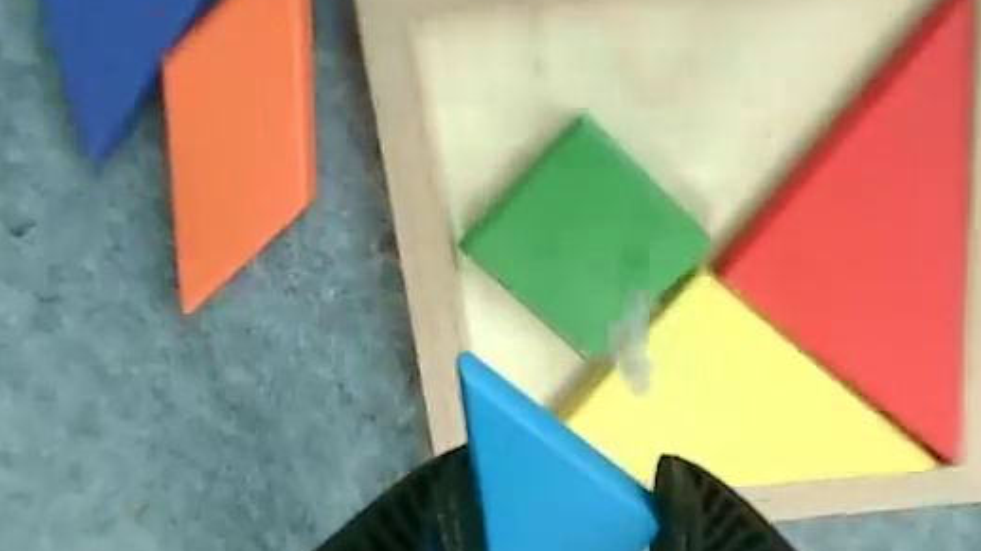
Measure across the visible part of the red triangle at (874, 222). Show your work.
Real size ~ 4.1 cm
Edges: (754, 218), (966, 226)
Size in the image = sqrt((966 - 754)**2 + (226 - 218)**2) = 212 px
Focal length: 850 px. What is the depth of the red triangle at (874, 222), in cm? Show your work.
Depth = focal length * real size / size in the image = 850 * 4.1 / 212 = 16.4 cm
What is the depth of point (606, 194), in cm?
16.3
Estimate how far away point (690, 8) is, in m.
0.159
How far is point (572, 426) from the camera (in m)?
0.177
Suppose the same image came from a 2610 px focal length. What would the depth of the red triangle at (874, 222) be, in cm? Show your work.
Depth = focal length * real size / size in the image = 2610 * 4.1 / 212 = 50.5 cm
